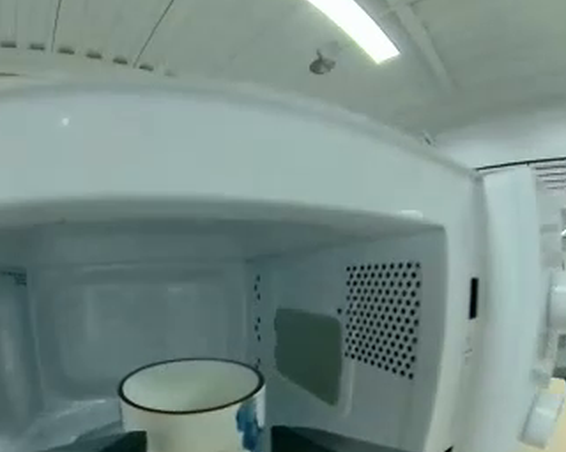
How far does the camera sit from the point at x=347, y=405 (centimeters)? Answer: roughly 17.1 centimeters
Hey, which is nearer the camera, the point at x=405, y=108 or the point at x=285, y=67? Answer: the point at x=285, y=67
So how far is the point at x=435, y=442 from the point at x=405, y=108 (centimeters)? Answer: roughly 364.1 centimeters
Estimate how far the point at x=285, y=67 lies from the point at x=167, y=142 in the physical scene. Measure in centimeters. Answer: roughly 286.1 centimeters
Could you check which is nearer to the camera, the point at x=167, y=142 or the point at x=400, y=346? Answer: the point at x=167, y=142
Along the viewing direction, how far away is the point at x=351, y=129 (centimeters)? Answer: roughly 9.7 centimeters
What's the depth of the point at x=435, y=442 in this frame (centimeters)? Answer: roughly 11.5 centimeters
